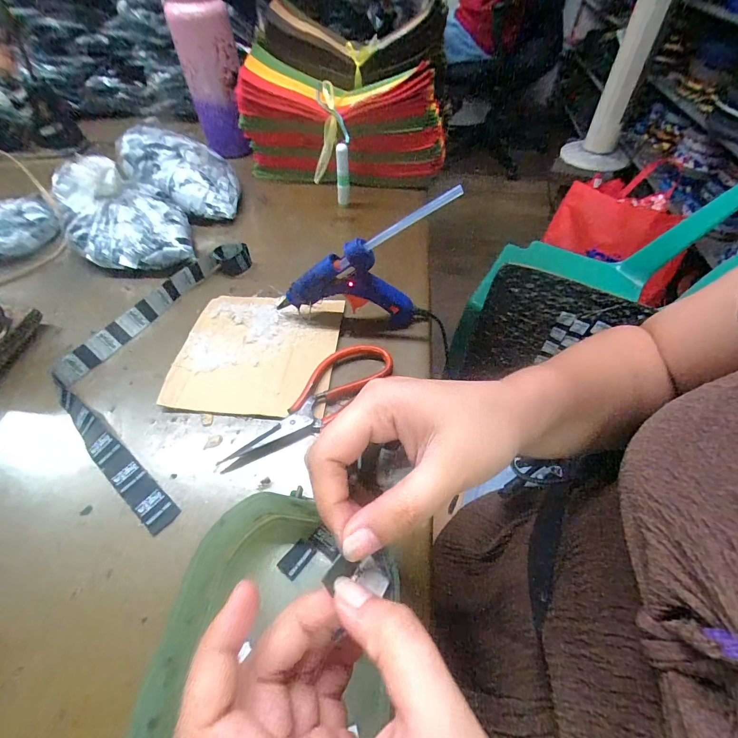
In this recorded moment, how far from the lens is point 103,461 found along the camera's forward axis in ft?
1.020

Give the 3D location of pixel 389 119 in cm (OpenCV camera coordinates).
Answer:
(2.9, -35.0, 51.9)

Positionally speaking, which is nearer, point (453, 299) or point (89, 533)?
point (89, 533)

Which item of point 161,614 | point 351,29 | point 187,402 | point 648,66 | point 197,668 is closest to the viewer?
point 197,668

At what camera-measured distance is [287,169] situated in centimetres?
60.7

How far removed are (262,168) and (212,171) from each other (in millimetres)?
113

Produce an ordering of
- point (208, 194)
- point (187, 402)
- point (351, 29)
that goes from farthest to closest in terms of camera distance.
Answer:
point (351, 29)
point (208, 194)
point (187, 402)

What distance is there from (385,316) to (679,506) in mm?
301

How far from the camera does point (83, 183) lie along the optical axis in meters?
0.452

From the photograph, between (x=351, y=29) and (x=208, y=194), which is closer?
(x=208, y=194)

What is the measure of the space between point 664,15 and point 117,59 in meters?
1.857

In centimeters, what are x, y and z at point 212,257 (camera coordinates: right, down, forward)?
(-19.5, -13.9, 46.0)

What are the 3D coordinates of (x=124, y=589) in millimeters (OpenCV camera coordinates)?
(-169, 153, 257)

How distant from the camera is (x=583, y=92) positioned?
1.725 metres

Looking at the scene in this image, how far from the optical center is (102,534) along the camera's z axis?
279 mm

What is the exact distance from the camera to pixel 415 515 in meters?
0.148

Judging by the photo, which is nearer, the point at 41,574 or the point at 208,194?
the point at 41,574

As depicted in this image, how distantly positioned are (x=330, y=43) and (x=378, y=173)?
19.6 cm

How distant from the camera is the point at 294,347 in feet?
1.272

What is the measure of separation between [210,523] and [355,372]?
0.596 ft

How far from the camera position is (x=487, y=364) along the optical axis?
33.16 inches

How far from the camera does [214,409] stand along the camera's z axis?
342mm

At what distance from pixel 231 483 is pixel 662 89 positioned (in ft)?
6.773
